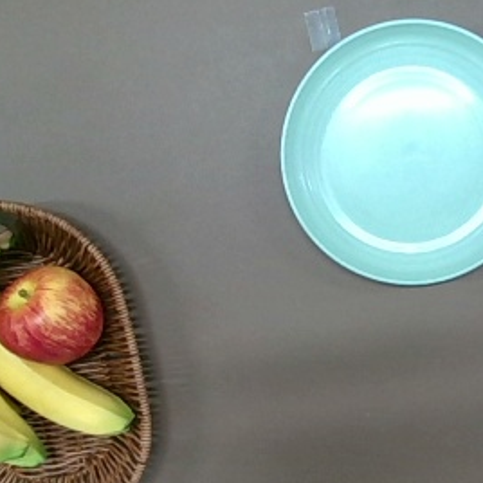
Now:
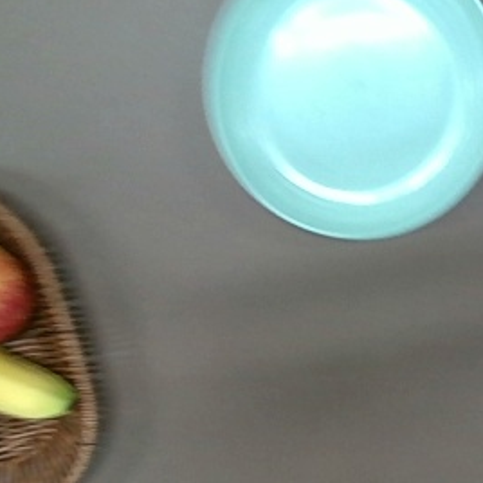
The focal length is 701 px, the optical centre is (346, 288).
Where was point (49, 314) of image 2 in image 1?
[117, 339]
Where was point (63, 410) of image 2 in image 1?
[122, 428]
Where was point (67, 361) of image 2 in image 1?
[128, 383]
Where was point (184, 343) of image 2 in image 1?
[236, 374]
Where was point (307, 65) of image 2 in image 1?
[367, 129]
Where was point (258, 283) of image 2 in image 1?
[309, 323]
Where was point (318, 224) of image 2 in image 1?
[368, 270]
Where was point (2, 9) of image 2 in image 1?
[103, 68]
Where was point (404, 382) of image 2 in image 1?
[438, 423]
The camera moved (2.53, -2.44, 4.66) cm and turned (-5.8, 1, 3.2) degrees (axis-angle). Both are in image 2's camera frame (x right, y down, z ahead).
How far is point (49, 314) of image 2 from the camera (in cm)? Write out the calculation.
Same point in image 1: (117, 339)
Lens distortion: small
Without the rotation = (117, 339) rotated by (5.8, -1, -3.2) degrees = (105, 281)
Shift in x = 105 − 49 = 56 px
Pixels from centre = 105 − 346 = -241 px
Depth = (focal length × move right − pixels from centre × move ahead) ÷ shift = (701 × 2.53 − (-241) × 4.66) ÷ 56 = (1773.53 − (-1123.06)) ÷ 56 = 2896.59 ÷ 56 = 51.7 cm
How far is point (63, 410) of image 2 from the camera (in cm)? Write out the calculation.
Same point in image 1: (122, 428)
Lens distortion: small
Without the rotation = (122, 428) rotated by (5.8, -1, -3.2) degrees = (118, 368)
Shift in x = 118 − 63 = 55 px
Pixels from centre = 118 − 346 = -228 px
Depth = (focal length × move right − pixels from centre × move ahead) ÷ shift = (701 × 2.53 − (-228) × 4.66) ÷ 55 = (1773.53 − (-1062.48)) ÷ 55 = 2836.01 ÷ 55 = 51.6 cm
